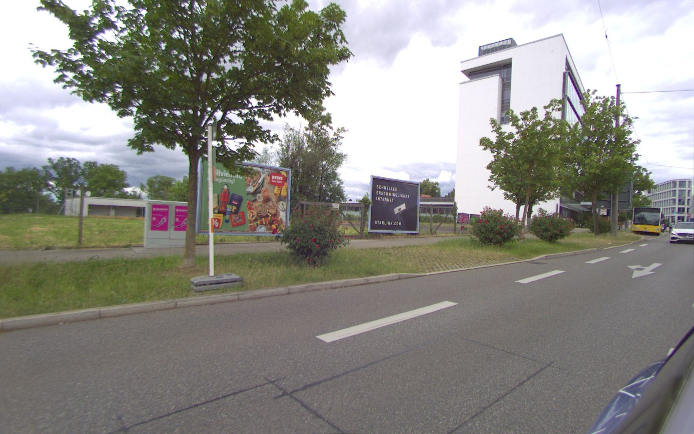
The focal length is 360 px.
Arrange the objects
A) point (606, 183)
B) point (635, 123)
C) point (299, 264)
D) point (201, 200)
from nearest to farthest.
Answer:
point (299, 264) < point (201, 200) < point (635, 123) < point (606, 183)

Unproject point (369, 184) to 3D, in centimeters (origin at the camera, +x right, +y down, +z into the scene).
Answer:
(137, -139, 1823)

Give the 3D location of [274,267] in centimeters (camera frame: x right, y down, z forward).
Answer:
(-164, 127, 872)

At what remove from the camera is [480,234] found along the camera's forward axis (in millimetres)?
15049

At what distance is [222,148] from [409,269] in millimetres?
5404

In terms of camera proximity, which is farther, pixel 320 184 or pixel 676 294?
pixel 320 184

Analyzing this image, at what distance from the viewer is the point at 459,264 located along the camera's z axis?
10.6 metres

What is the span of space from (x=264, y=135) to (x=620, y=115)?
25.0 m

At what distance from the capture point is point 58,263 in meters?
7.51

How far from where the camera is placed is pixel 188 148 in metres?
8.35

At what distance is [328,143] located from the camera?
47.2 meters

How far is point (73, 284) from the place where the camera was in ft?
20.7

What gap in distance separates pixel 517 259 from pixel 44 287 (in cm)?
1258

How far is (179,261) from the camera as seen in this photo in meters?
8.40

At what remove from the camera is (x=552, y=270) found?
32.9 feet

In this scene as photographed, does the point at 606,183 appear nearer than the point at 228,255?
No

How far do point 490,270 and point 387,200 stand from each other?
959 centimetres

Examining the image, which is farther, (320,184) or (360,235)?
(320,184)

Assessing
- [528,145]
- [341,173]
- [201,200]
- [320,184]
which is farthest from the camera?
[341,173]

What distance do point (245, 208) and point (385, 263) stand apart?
6979 millimetres

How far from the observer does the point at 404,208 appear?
19788 mm

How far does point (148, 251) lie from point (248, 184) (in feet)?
15.3

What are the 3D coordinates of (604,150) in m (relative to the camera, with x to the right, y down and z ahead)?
(17.49, -4.03, 23.98)
